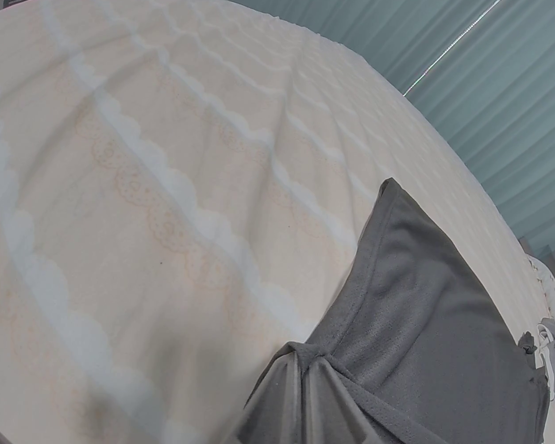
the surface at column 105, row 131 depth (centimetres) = 11.6
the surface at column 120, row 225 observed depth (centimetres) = 9.5
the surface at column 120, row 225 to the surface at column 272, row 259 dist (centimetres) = 7.8
